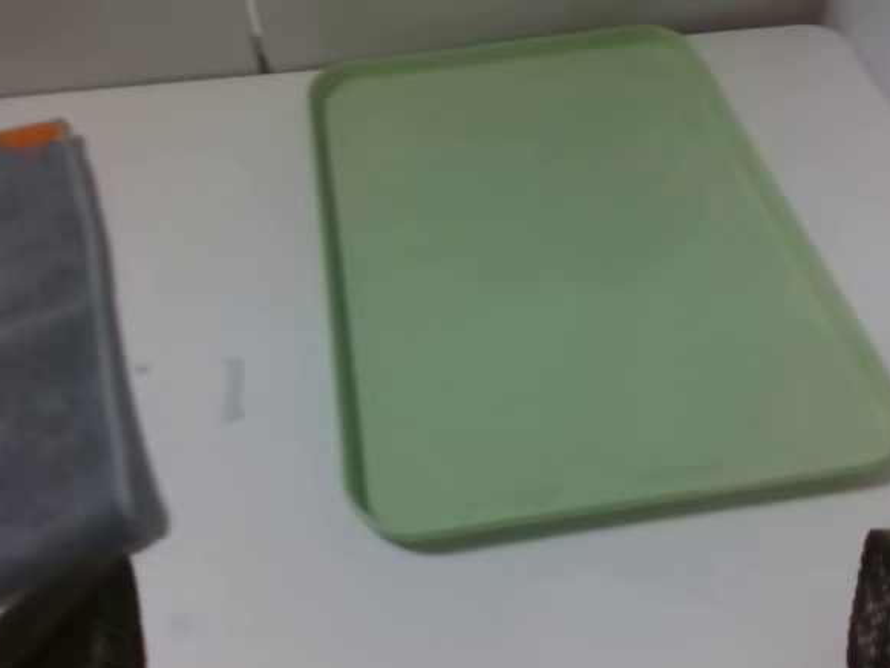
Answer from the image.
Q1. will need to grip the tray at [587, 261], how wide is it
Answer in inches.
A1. About 10.0 inches, judging by the image.

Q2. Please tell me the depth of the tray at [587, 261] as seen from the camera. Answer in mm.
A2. The tray at [587, 261] sits about 503 millimetres away.

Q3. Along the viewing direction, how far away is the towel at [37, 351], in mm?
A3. Estimated at 470 millimetres.

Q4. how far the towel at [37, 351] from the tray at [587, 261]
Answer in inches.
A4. It comes to 11.2 inches.

